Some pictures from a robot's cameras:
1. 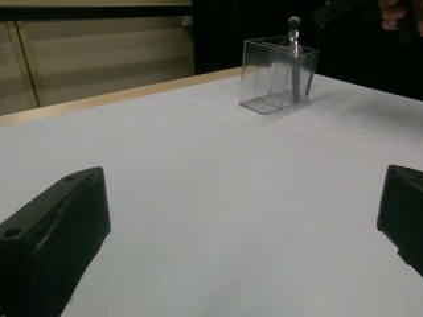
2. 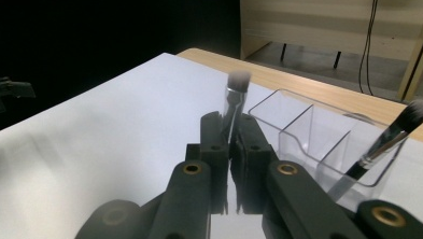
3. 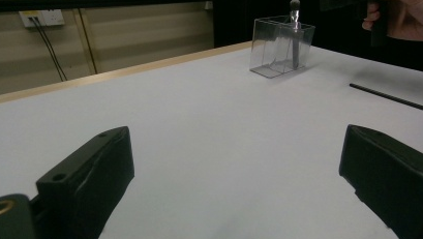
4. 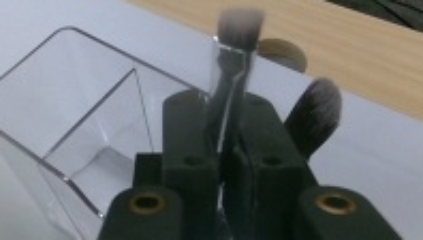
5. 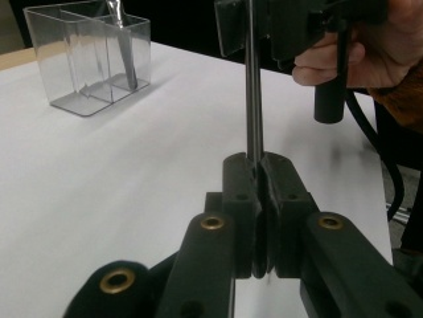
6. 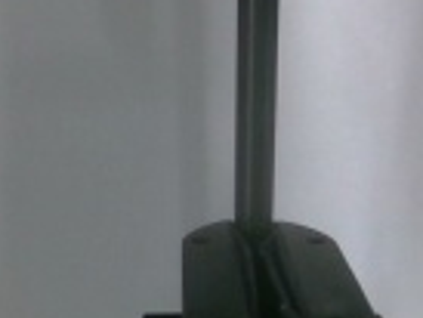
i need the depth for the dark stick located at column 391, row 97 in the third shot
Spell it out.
thirty-seven centimetres
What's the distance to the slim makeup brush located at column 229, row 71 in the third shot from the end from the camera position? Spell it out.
eight centimetres
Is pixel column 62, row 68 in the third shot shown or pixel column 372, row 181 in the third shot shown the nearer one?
pixel column 372, row 181 in the third shot shown
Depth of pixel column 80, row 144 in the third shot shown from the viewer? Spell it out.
twenty-six centimetres
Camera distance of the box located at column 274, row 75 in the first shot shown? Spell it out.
forty-two centimetres
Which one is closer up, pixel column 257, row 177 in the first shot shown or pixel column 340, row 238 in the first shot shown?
pixel column 340, row 238 in the first shot shown
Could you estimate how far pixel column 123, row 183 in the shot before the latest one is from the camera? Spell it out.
twenty-five centimetres
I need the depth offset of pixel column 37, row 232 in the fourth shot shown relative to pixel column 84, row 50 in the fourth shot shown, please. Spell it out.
five centimetres
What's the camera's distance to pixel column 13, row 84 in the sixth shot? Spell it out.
sixteen centimetres
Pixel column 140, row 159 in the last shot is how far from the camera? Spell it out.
sixteen centimetres
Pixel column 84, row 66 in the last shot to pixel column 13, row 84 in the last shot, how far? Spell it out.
two centimetres
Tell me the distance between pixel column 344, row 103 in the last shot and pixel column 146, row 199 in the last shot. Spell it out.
five centimetres
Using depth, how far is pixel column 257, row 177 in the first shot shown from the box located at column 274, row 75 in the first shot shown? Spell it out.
nineteen centimetres
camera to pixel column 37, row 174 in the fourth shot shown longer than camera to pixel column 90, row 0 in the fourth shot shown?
nope
